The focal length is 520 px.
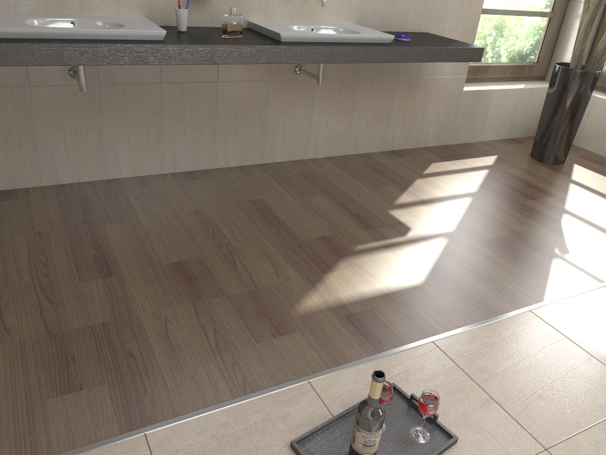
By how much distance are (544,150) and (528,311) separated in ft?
6.54

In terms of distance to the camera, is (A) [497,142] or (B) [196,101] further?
(A) [497,142]

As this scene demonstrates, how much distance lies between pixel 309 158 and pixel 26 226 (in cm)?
168

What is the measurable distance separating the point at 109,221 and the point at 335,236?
104 centimetres

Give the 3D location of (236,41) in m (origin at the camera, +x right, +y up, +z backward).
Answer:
(-0.30, 0.84, -2.37)

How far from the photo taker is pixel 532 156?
12.4ft

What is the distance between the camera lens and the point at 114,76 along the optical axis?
2.57m

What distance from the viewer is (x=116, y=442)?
1369mm

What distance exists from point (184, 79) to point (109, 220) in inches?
33.6

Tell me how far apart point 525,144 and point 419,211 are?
69.7 inches

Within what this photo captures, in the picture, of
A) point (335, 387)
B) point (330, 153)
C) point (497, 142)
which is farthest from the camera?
point (497, 142)

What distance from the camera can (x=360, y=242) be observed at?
2.44 m

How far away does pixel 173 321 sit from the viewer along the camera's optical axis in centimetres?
182

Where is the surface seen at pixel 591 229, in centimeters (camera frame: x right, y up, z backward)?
(154, -1, -280)

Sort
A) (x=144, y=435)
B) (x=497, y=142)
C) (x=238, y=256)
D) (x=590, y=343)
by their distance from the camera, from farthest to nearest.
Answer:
(x=497, y=142)
(x=238, y=256)
(x=590, y=343)
(x=144, y=435)

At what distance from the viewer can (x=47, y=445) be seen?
1.35 m

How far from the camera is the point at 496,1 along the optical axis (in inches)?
146

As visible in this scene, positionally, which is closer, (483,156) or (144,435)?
(144,435)

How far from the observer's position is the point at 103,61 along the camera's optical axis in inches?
81.0

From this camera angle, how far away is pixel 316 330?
1849 millimetres

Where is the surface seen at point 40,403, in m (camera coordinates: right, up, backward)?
(-0.73, -0.49, -1.46)

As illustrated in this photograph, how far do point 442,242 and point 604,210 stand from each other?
1.22m
